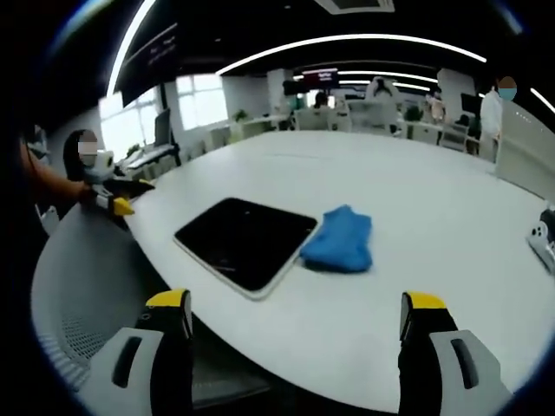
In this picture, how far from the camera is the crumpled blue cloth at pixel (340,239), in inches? 8.6
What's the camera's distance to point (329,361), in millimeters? 117
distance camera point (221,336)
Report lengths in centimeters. 14.5
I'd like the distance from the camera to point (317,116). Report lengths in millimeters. 2099
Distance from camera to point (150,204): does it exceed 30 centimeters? yes
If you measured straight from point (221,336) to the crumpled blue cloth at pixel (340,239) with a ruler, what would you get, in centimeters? 17.7
